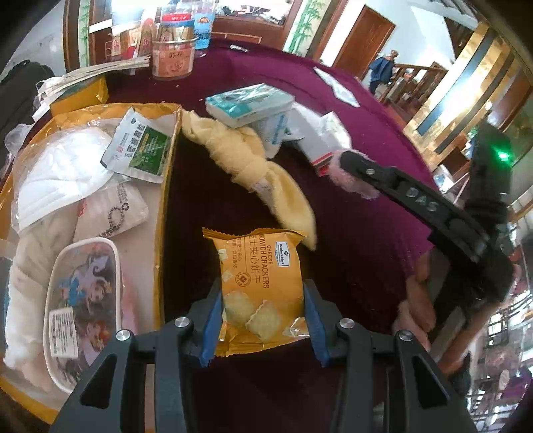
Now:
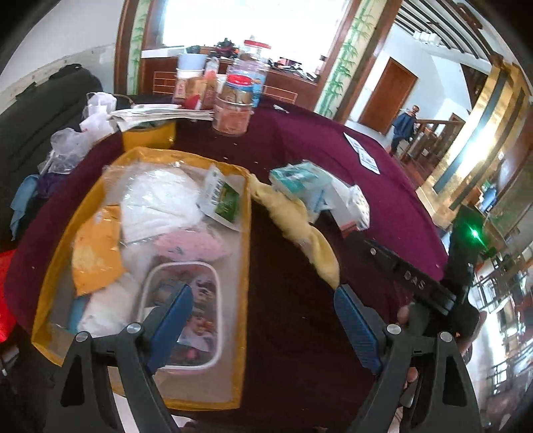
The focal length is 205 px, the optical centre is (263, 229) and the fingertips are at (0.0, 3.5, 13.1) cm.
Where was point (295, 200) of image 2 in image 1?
[241, 130]
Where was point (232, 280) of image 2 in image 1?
[153, 257]
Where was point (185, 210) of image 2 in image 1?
[89, 172]
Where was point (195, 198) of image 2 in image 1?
[102, 154]
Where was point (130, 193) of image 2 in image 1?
[34, 169]
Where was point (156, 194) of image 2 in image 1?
[59, 161]
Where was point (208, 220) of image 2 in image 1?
[120, 178]
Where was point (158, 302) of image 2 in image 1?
[61, 302]
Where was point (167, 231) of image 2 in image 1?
[66, 203]
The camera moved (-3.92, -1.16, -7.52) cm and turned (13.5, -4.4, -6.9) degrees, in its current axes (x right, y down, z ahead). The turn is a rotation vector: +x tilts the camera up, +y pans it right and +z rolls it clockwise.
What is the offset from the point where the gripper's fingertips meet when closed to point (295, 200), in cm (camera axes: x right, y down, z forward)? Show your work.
In image 1: (241, 130)
Lens distortion: small
With the camera's turn undone = (241, 130) rotated by (-13.5, 4.4, 6.9) degrees = (266, 184)
Shift in x = 266 − 295 = -29 px
Pixels from centre = 266 − 263 = 3 px
Depth = (focal length × move right − pixels from centre × move ahead) / shift = (205 × (-3.92) − 3 × (-7.52)) / (-29) = (-803.6 − (-22.56)) / (-29) = -781.04 / (-29) = 26.9 cm
Right of the camera = (x − centre x) × depth / focal length = (295 − 263) × 26.9 / 205 = 4.2 cm
Down from the camera = (y − centre y) × depth / focal length = (200 − 229) × 26.9 / 205 = -3.8 cm
From the fingertips = (right, down, depth) − fingertips = (4.2, -3.8, 26.9) − (0.0, 3.5, 13.1) = (4.2, -7.3, 13.8) cm
Is that point where the fingertips would close? no
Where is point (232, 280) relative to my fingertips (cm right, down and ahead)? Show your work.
In image 1: (153, 257)
Lens distortion: too large to triangulate
Estimated depth ≈ 20.3 cm
Right of the camera ≈ -3.1 cm
Down from the camera ≈ 5.2 cm
From the fingertips = (right, down, depth) − fingertips = (-3.1, 5.2, 20.3) − (0.0, 3.5, 13.1) = (-3.1, 1.7, 7.2) cm
Is that point where the fingertips would close? no
